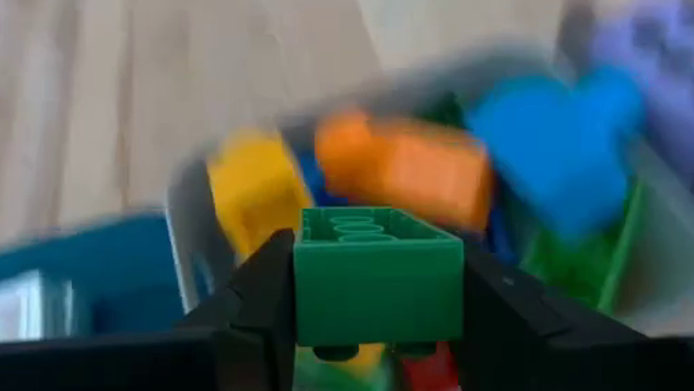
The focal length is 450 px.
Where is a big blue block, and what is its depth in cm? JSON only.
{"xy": [553, 130], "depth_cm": 16.8}
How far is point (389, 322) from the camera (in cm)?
8.2
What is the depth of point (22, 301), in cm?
19.9
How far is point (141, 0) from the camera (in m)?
0.385
